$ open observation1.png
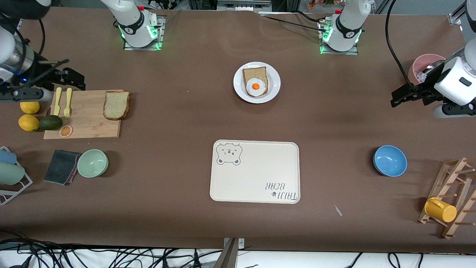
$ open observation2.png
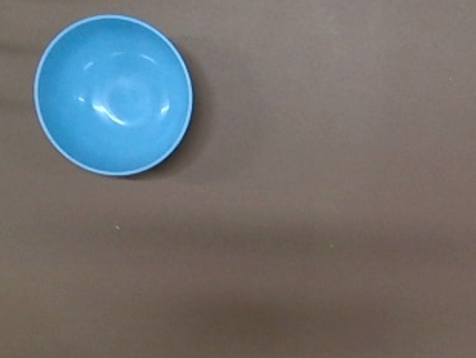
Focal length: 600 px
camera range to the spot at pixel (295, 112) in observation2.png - 55.6 centimetres.
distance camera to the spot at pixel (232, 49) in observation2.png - 55.6 centimetres.
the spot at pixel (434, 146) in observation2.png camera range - 54.5 centimetres.
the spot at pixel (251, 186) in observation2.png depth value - 56.8 centimetres.
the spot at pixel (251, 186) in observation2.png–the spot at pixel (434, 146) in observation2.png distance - 17.6 centimetres.
